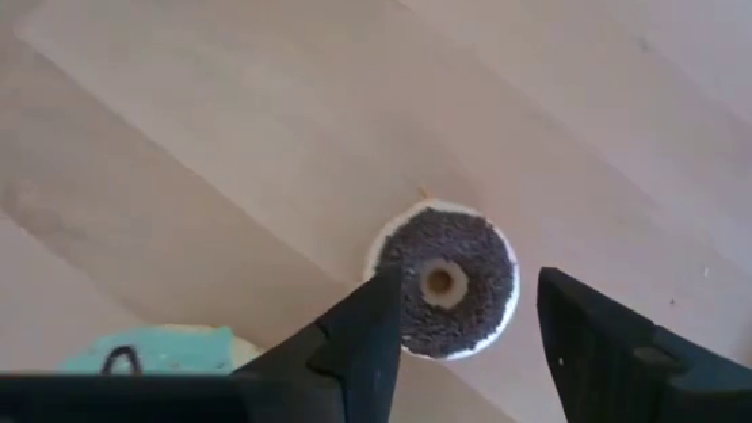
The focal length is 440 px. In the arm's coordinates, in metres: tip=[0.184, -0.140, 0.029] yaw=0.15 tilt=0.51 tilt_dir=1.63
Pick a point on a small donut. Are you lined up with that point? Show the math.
Small donut: at (441, 242)
Where the gripper would land: (464, 293)
Gap right in the image ≈ -0.008 m
Gap up in the image ≈ 0.015 m
Image right, in the arm's axes = (cos(yaw), sin(yaw)) = (cos(0.15), sin(0.15)) = (0.989, 0.149)
Image up, in the arm's axes = (-sin(yaw), cos(yaw)) = (-0.149, 0.989)
Move = gap right × image right + gap up × image up = -0.008 × (0.989, 0.149) + 0.015 × (-0.149, 0.989) = (-0.010, 0.014) m
Target = tip + move = (0.184, -0.140) + (-0.010, 0.014) = (0.174, -0.126) m
Distance to move = √((-0.010)² + 0.014²) = 0.017 m
Lined up (within 0.02 m)? 0.017 < 0.02, so yes
